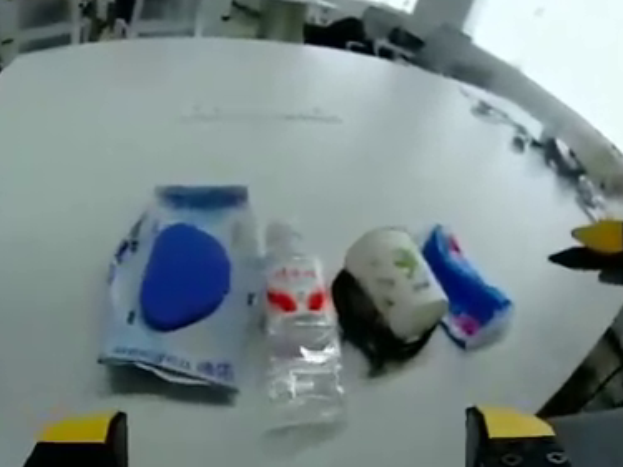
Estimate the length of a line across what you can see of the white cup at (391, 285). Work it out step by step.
True size ≈ 5.6 cm
Edges: (371, 300), (425, 261)
Apparent size = sqrt((425 - 371)^2 + (300 - 261)^2) = 67 px
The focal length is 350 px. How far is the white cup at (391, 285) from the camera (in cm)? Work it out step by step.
Distance = focal length * true size / apparent size = 350 * 5.6 / 67 = 29.3 cm
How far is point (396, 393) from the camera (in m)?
0.27
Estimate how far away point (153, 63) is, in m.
0.67
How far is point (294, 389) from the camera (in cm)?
24.4
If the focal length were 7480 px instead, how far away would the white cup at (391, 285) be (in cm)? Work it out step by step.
Distance = focal length * true size / apparent size = 7480 * 5.6 / 67 = 625.2 cm
